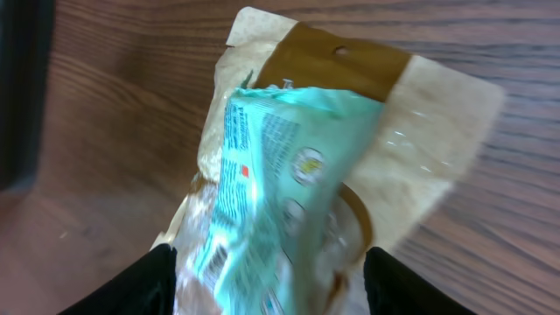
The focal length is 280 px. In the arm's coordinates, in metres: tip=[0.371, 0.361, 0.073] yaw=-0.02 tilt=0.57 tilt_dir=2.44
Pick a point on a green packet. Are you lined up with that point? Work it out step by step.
Green packet: pixel (300, 130)
Going straight down, the gripper lands at: (338, 206)
Error right in the image: about -0.001 m
Error up in the image: about 0.043 m
Image right, in the arm's axes = (cos(yaw), sin(yaw)) = (cos(-0.02), sin(-0.02)) = (1.000, -0.020)
Image up, in the arm's axes = (-sin(yaw), cos(yaw)) = (0.020, 1.000)
Move = error right * image right + error up * image up = -0.001 * (1.000, -0.020) + 0.043 * (0.020, 1.000) = (0.000, 0.043) m
Goal = tip + move = (0.371, 0.361) + (0.000, 0.043) = (0.371, 0.404) m
Length of the move = sqrt(0.000^2 + 0.043^2) = 0.043 m
Lined up (within 0.02 m)? 0.043 >= 0.02, so no
